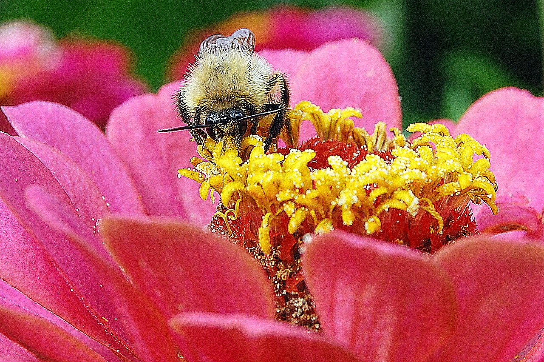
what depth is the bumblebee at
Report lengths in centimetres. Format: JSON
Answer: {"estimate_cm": 9.9}
